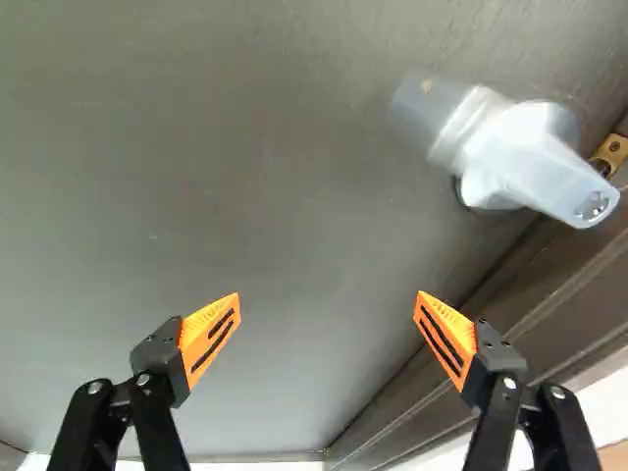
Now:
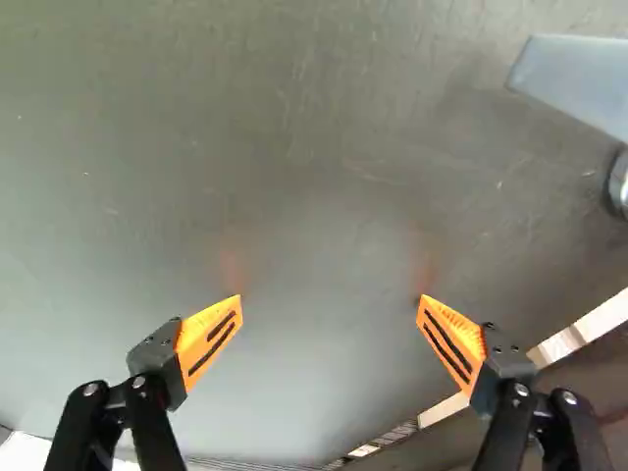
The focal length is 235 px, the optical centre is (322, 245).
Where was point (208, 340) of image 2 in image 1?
moved
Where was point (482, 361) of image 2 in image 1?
moved
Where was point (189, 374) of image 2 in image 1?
moved
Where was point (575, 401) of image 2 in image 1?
on the gripper
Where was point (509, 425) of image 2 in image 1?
on the gripper
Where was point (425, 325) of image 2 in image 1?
moved
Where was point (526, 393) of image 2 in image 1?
on the gripper
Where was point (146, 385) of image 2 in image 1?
on the gripper
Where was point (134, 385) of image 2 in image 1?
on the gripper
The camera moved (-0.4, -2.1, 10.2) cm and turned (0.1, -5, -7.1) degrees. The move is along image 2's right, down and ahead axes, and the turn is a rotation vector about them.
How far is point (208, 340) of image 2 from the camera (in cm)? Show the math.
Match in image 1: it moved, so can't triangulate
Depth ≈ 14.1 cm
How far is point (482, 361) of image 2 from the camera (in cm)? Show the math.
Match in image 1: it moved, so can't triangulate
Depth ≈ 11.0 cm
